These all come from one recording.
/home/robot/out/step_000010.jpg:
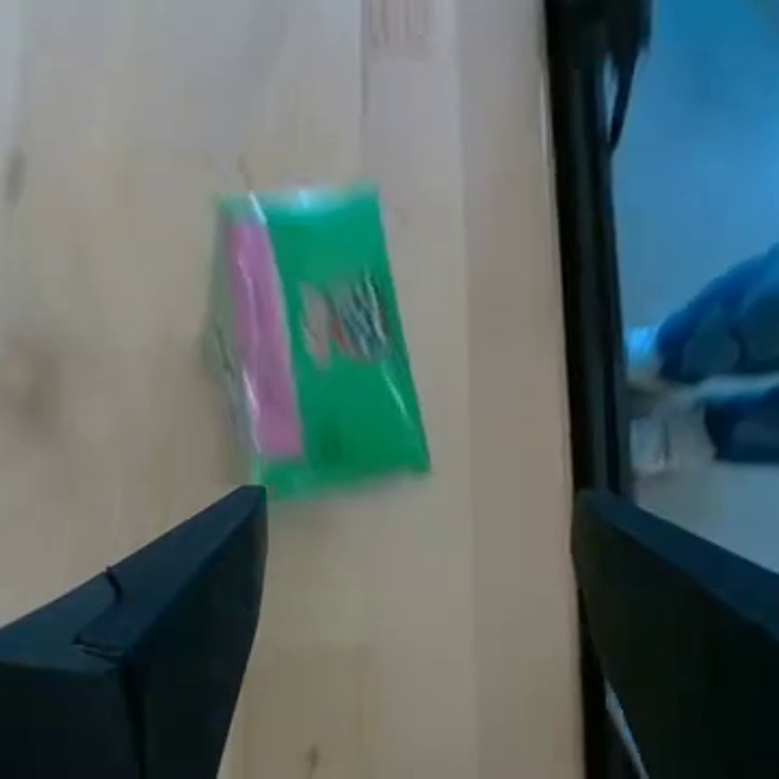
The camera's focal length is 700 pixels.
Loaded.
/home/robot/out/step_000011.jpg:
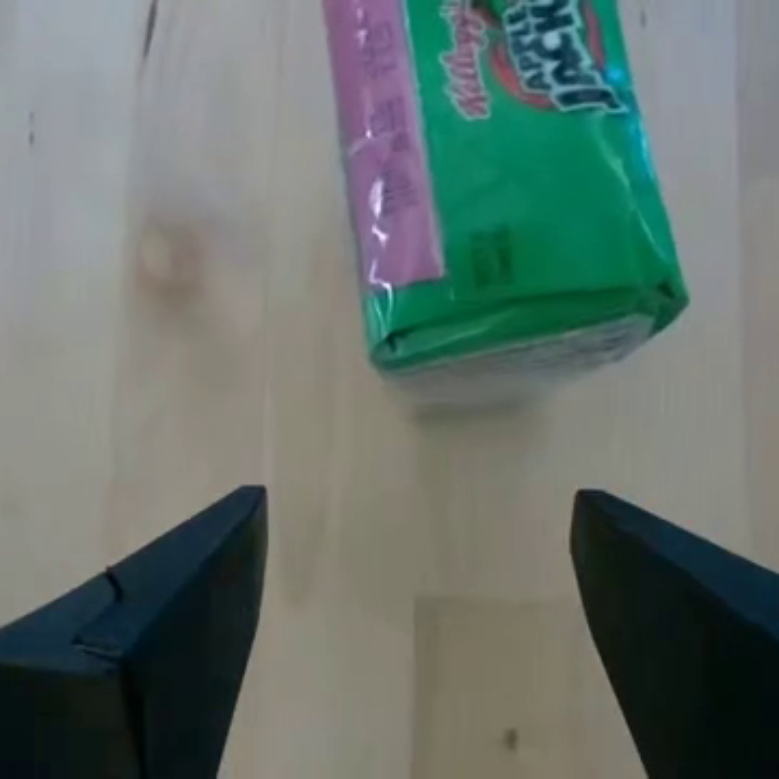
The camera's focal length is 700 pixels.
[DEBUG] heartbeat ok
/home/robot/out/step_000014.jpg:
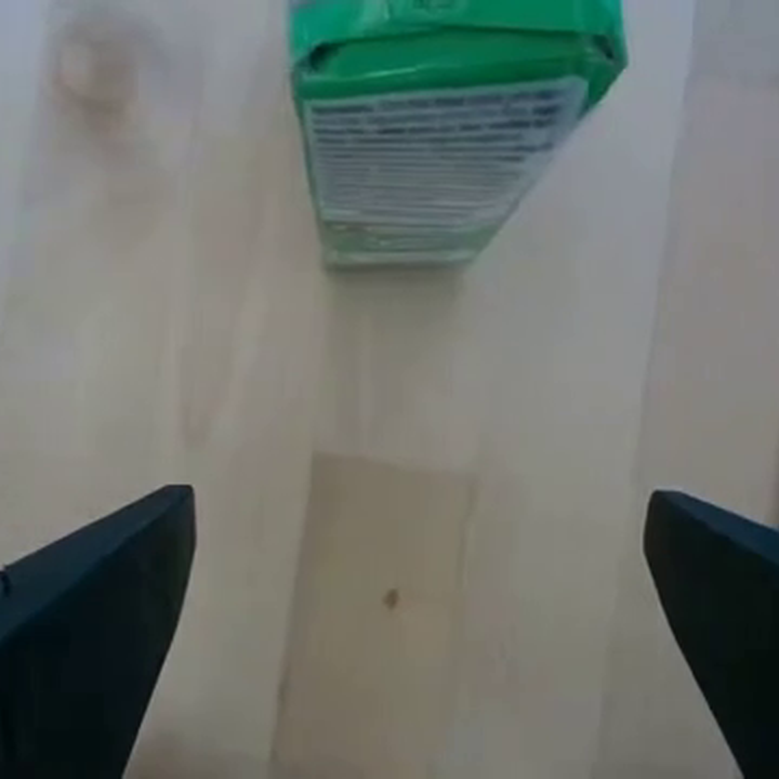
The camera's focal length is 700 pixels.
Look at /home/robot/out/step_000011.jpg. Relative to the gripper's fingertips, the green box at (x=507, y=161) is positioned 0.4 inches to the right, 2.1 inches up and 0.2 inches back.
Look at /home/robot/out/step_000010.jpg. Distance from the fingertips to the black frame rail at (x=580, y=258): 9.8 inches.
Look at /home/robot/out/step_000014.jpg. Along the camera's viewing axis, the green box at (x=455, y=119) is 3.7 inches out.
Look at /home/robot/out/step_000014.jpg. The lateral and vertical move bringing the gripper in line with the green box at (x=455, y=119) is 0.1 inches to the right and 2.3 inches up.
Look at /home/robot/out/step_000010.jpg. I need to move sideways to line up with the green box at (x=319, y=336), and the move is 0.7 inches to the left.
